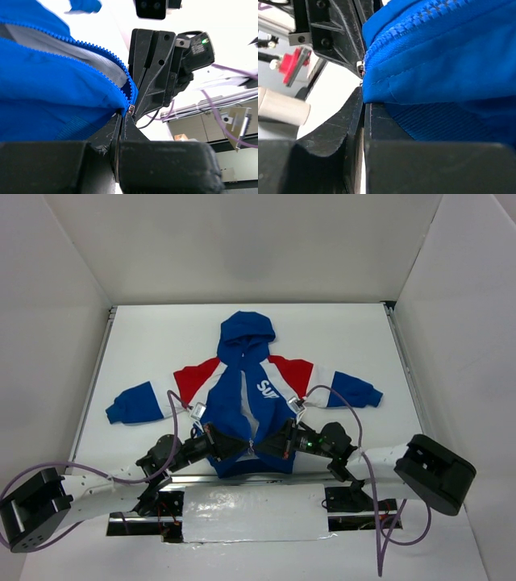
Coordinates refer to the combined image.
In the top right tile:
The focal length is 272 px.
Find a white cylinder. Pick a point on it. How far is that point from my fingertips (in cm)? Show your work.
Where the fingertips would meet: at (366, 93), depth: about 14.9 cm
White cylinder: at (278, 105), depth: about 84.0 cm
Ahead = object depth - fingertip depth = 84.0 - 14.9 = 69.1 cm
Right of the fingertips: about -30.2 cm
Down from the fingertips: about 12.8 cm
Distance = sqrt(ahead^2 + right^2 + down^2) = sqrt(69.1^2 + (-30.2)^2 + 12.8^2) = 76.5 cm
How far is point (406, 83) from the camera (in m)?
0.125
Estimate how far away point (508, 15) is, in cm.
12.8
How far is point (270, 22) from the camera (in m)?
0.780
